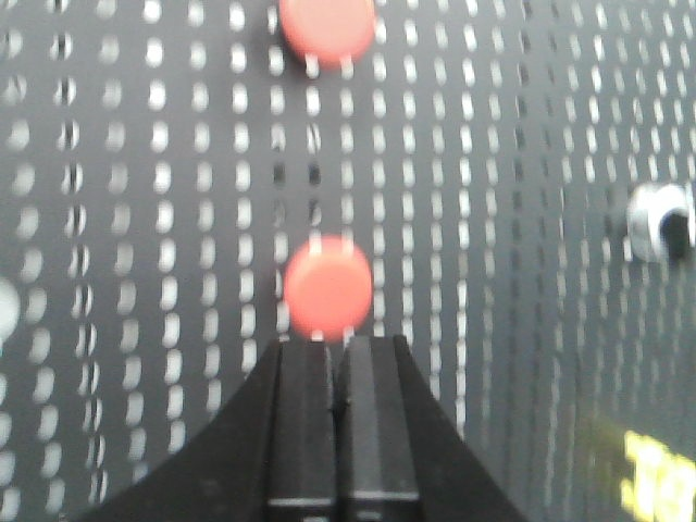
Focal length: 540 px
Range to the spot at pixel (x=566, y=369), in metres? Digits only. 0.316
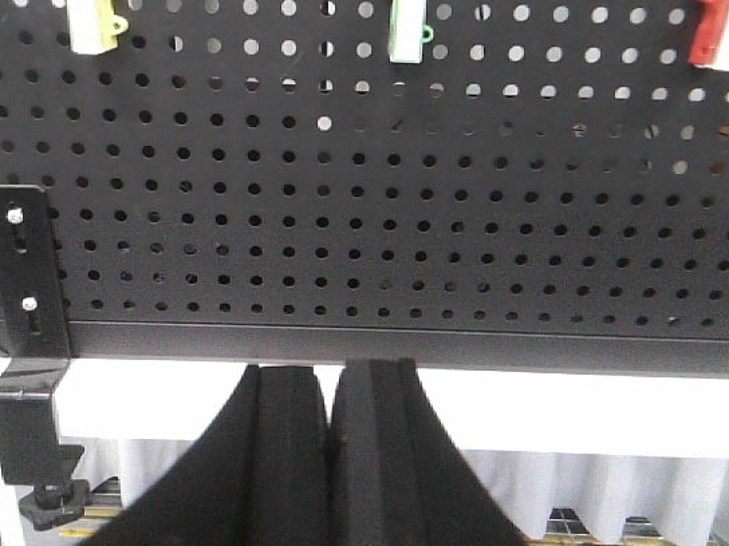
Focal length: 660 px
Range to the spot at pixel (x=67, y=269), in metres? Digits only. 0.313
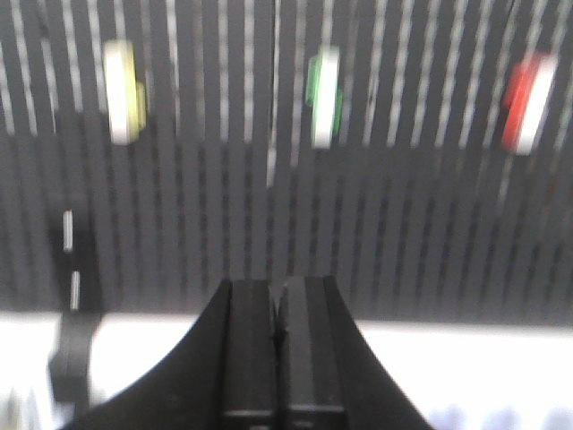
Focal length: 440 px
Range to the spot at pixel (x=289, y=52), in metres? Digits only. 0.280
